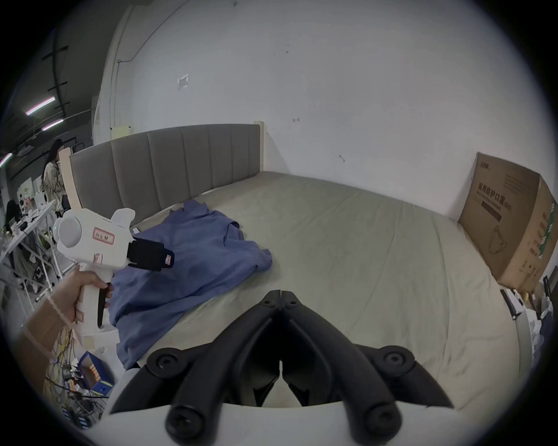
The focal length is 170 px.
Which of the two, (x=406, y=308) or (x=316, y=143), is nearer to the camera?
(x=406, y=308)

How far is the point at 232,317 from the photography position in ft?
0.842

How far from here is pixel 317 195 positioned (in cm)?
77.9

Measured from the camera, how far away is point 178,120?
4.736 feet

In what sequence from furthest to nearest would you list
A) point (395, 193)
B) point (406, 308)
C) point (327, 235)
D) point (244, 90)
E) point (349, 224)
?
point (244, 90) > point (395, 193) > point (349, 224) > point (327, 235) > point (406, 308)

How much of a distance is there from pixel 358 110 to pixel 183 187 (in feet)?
3.417

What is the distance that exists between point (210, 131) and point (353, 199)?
79.7 cm

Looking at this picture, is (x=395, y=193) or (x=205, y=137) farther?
(x=395, y=193)

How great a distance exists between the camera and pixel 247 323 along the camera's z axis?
0.070m

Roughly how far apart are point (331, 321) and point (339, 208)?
0.494 metres

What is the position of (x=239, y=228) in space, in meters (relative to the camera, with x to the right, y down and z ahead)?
(-0.123, 0.015, 0.506)

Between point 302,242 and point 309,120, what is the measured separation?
865 millimetres

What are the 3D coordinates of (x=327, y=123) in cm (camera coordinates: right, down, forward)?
(30.6, -62.3, 88.0)

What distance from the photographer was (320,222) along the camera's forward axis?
55.5 centimetres

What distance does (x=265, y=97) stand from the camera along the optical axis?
966mm

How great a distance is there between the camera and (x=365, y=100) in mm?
701

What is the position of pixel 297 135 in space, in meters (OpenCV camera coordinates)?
(0.127, -0.592, 1.009)

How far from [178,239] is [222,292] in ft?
0.809

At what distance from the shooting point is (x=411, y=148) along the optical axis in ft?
2.282

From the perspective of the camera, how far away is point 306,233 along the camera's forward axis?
0.494 meters

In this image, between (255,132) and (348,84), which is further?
(255,132)

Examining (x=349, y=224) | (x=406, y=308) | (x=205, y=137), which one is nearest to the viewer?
(x=406, y=308)

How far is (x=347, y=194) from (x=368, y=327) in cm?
71.9
